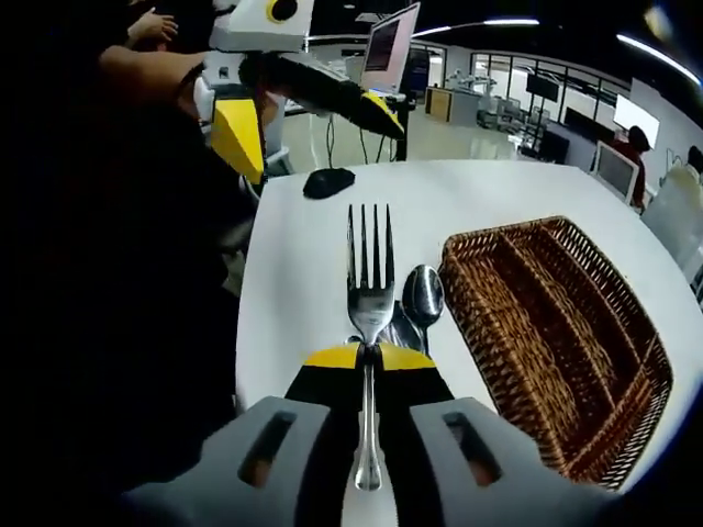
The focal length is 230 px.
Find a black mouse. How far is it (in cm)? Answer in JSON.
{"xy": [325, 181], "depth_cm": 39.5}
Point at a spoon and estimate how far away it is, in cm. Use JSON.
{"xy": [423, 291], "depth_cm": 22.3}
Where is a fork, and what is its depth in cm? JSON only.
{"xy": [375, 306], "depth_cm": 12.9}
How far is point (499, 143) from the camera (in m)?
3.582
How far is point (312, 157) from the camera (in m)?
2.743
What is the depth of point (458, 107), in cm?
397.6
